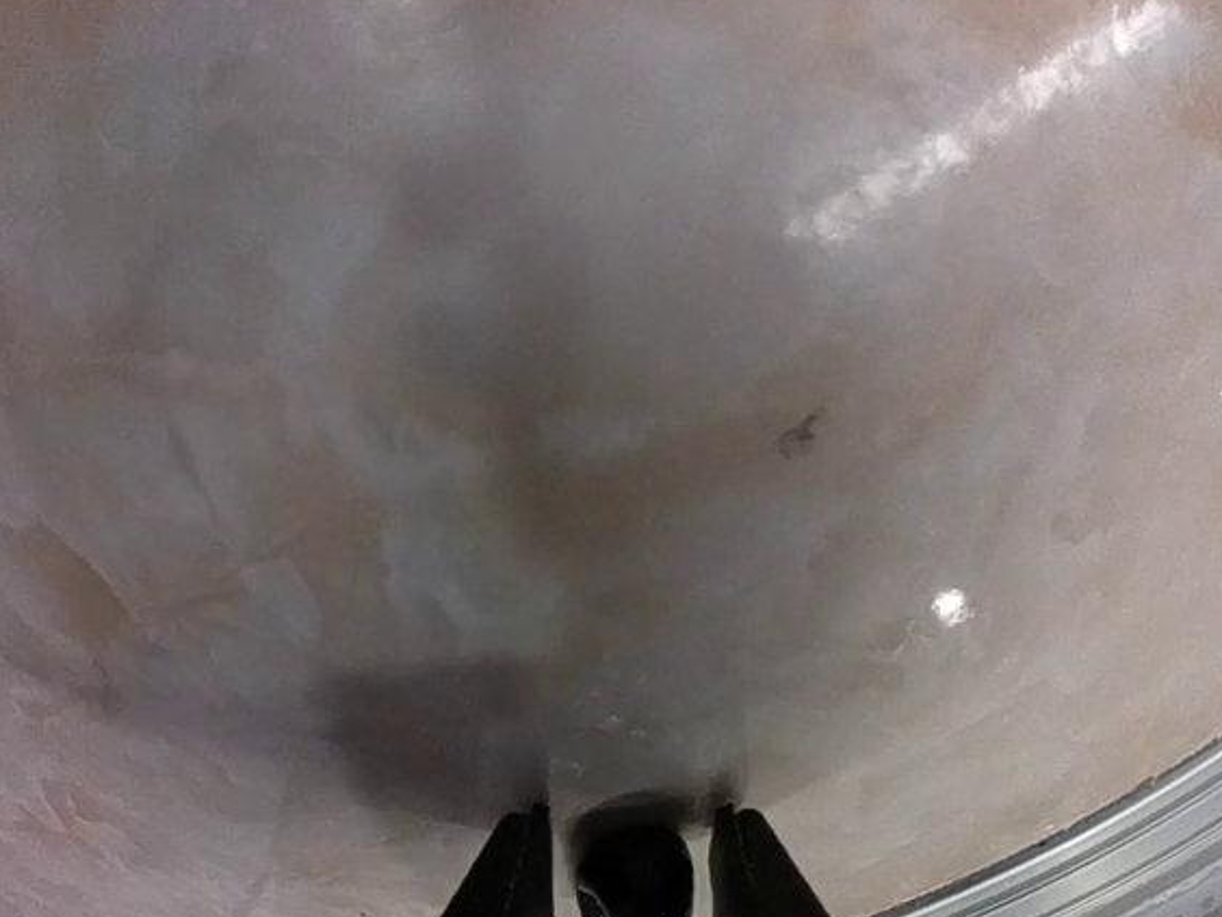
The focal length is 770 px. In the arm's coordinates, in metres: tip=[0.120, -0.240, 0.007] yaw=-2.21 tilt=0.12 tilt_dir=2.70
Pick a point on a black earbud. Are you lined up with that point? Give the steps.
Black earbud: at (638, 896)
Going straight down, the gripper lands at: (631, 842)
Gap right in the image ≈ 0.000 m
Gap up in the image ≈ -0.004 m
Image right, in the arm's axes = (cos(yaw), sin(yaw)) = (cos(-2.21), sin(-2.21)) = (-0.597, -0.803)
Image up, in the arm's axes = (-sin(yaw), cos(yaw)) = (0.803, -0.597)
Move = gap right × image right + gap up × image up = 0.000 × (-0.597, -0.803) + (-0.004) × (0.803, -0.597) = (-0.003, 0.002) m
Goal = tip + move = (0.120, -0.240) + (-0.003, 0.002) = (0.117, -0.238) m
Distance to move = √((-0.003)² + 0.002²) = 0.004 m
Lined up (within 0.02 m)? 0.004 < 0.02, so yes
